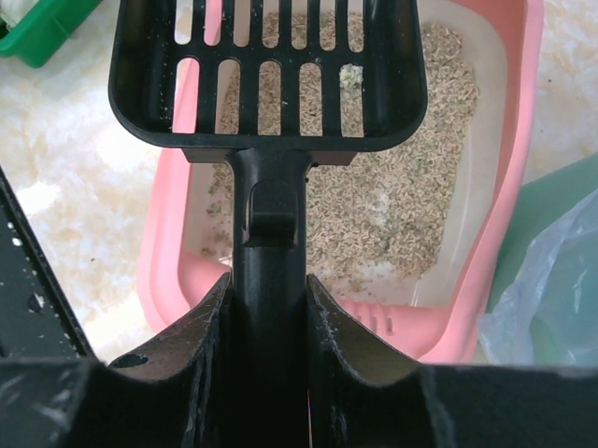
distance from camera to pixel column 528, row 341 - 228 mm.
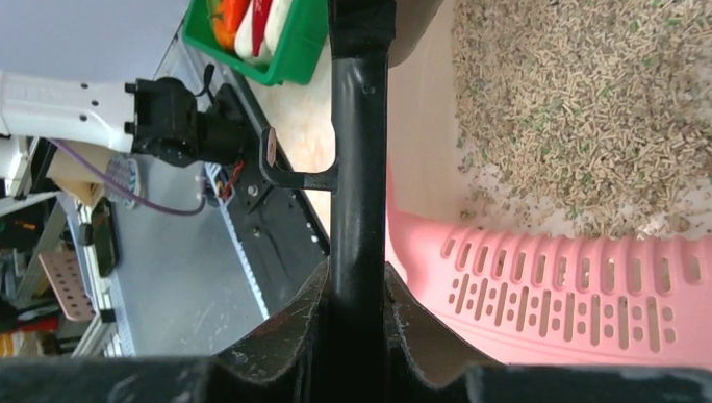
distance from camera to pixel column 682, row 341 - 196 mm.
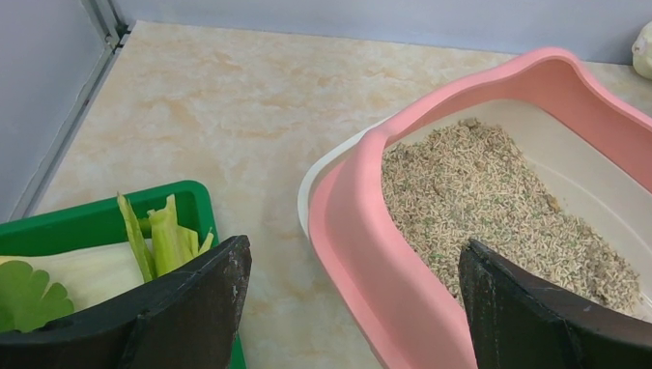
distance from camera to pixel column 279, row 268 - 382 mm.
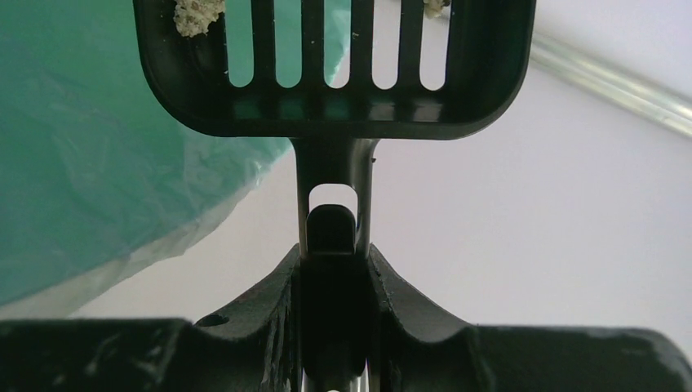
distance from camera to pixel column 161, row 55 - 97 mm.
